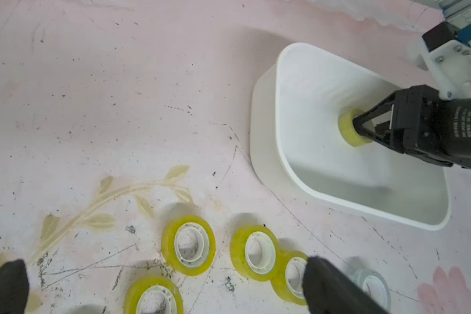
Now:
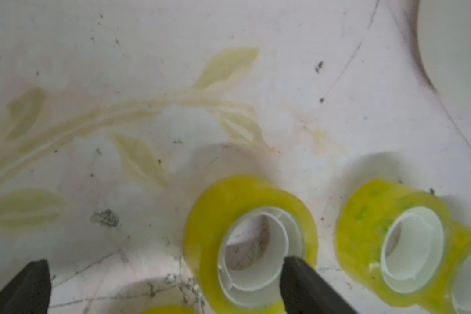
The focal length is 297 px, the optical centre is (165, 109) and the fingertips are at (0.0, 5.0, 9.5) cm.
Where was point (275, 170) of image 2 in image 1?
[199, 215]
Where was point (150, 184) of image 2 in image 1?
[148, 216]
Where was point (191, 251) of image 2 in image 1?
[165, 248]
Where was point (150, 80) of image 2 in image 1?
[148, 175]
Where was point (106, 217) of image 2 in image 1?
[131, 228]
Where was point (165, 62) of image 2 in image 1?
[154, 168]
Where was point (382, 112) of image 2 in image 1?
[244, 194]
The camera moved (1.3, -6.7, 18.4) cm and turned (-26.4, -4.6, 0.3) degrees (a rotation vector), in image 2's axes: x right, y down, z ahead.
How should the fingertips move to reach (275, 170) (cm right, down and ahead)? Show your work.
Match in image 1: (199, 215)
Lens distortion: small, but non-square pixels can throw off triangulation
Depth by eye ≈ 12.5 cm
Right of the camera ≈ 4.6 cm
Down from the camera ≈ 2.4 cm
From the fingertips = (right, down, depth) - fingertips = (4.6, 2.4, 12.5) - (0.0, 5.0, 9.5) = (4.6, -2.6, 3.0) cm
Would closing now pinch that exact spot? no
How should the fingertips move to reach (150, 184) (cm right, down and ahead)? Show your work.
Match in image 1: (148, 216)
Lens distortion: small, but non-square pixels can throw off triangulation
Depth by eye ≈ 11.1 cm
Right of the camera ≈ -0.6 cm
Down from the camera ≈ 2.6 cm
From the fingertips = (right, down, depth) - fingertips = (-0.6, 2.6, 11.1) - (0.0, 5.0, 9.5) = (-0.6, -2.4, 1.6) cm
Would closing now pinch that exact spot? no
